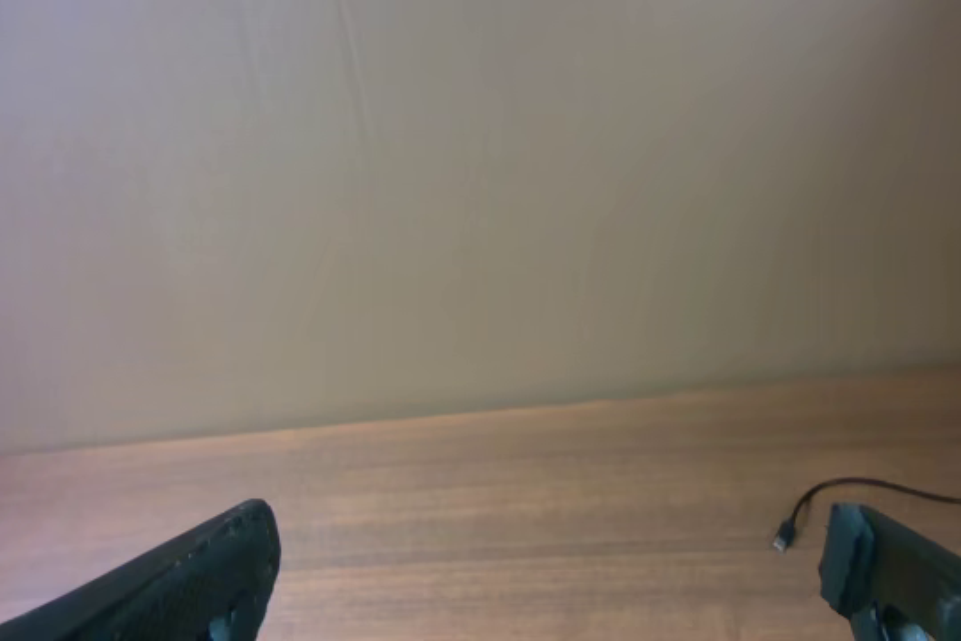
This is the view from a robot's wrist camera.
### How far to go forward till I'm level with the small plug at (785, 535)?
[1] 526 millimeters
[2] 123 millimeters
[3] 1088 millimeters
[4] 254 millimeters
4

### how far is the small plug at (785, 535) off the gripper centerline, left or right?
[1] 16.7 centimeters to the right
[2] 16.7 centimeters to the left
1

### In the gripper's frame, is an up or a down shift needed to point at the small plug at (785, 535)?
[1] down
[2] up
1

